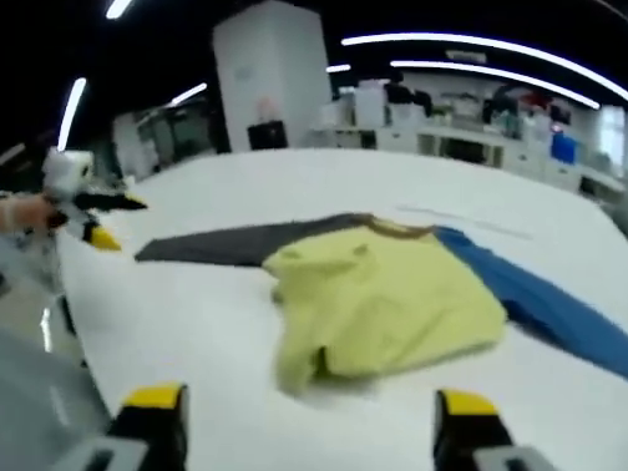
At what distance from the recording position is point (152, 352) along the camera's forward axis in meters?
0.235

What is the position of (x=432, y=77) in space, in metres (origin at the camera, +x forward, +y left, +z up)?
(5.108, -2.900, 3.963)

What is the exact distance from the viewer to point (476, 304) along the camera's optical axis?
24.9cm

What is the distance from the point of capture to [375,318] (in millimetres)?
217

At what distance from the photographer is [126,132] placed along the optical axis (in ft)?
13.333

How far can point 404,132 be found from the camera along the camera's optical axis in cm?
212.8

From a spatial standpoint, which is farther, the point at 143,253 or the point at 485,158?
the point at 485,158

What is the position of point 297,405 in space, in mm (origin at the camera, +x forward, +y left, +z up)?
(180, 13, -138)

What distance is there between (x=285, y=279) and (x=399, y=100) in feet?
13.733

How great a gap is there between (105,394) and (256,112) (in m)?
2.992

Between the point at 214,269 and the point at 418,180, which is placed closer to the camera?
the point at 214,269

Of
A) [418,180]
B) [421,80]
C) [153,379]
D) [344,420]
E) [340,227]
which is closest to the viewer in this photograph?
[344,420]

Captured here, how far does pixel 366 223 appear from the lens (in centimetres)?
44.5

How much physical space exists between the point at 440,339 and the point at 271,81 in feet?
9.515

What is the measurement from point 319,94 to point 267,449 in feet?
11.117

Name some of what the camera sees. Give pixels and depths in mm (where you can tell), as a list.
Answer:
- white table (271,470): 129 mm
- shirt (388,295)

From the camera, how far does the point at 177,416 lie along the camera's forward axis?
67mm

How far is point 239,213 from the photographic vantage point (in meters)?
0.579
